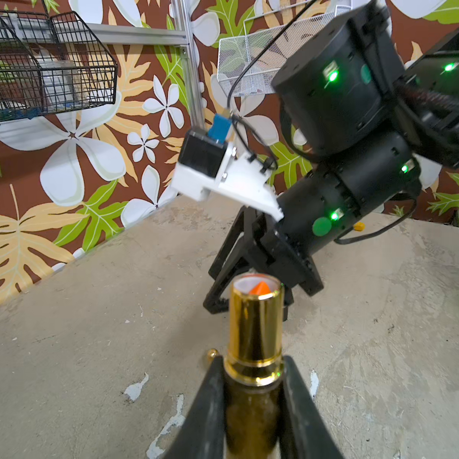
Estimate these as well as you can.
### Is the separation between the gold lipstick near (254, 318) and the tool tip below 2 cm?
No

